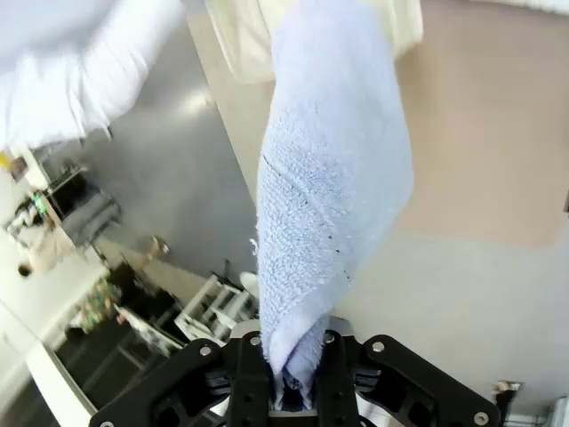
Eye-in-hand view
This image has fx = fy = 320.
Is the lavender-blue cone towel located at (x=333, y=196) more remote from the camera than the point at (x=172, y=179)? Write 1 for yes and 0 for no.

0

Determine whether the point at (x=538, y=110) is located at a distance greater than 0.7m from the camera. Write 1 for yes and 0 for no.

0

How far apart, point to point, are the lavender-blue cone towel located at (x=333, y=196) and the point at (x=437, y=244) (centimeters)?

approx 188.4cm

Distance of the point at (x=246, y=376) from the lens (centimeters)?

The camera is 9.3cm from the point at (x=246, y=376).

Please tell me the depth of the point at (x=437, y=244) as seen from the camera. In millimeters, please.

That's 1770mm.

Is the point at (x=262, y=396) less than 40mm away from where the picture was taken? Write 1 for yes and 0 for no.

0

